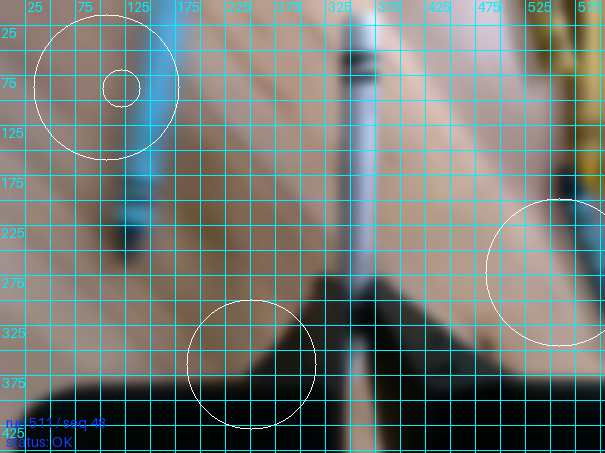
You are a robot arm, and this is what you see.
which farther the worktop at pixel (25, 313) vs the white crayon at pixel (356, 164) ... the worktop
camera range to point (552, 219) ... 152 millimeters
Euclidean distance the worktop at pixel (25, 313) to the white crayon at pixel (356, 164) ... 97 millimeters
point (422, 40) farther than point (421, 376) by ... 72 millimeters
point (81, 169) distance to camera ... 112 millimeters
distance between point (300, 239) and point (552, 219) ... 100 millimeters
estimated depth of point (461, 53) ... 135 millimeters
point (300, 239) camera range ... 129 millimeters
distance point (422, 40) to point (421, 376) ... 112 millimeters
